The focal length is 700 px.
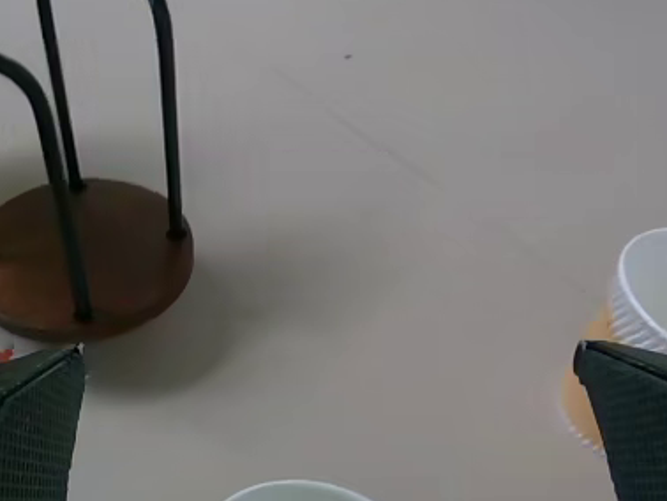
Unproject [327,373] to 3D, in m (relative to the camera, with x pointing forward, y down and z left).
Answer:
(0.327, 0.058, 0.003)

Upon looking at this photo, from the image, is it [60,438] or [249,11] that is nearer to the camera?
[60,438]

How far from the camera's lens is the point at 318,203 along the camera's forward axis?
1.345 feet

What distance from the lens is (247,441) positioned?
0.965ft

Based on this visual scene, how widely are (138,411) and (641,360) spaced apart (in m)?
0.245

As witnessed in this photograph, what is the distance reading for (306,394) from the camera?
31.7cm

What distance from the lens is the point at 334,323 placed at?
349 millimetres

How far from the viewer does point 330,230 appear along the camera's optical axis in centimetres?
39.6

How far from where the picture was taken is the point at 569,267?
1.326ft

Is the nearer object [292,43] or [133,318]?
[133,318]

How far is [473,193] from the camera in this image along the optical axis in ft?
1.438

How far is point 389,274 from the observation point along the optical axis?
1.242ft

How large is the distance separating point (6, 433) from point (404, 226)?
348 millimetres

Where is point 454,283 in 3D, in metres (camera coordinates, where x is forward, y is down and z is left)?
(0.382, 0.018, -0.064)

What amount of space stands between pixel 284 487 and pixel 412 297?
0.604 ft

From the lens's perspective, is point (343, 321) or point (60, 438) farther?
point (343, 321)

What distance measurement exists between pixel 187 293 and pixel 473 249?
163mm
